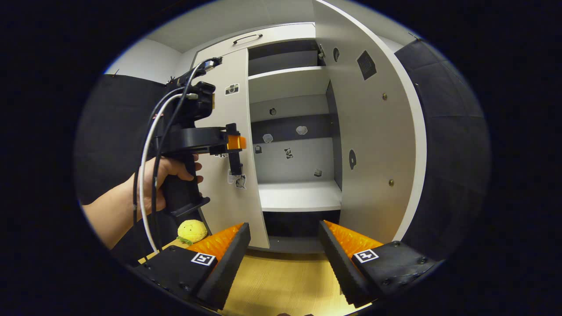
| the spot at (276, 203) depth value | 44.1 cm |
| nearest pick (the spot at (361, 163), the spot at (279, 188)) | The spot at (361, 163) |
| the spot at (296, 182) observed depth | 64.0 cm |
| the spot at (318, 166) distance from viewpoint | 62.7 cm |
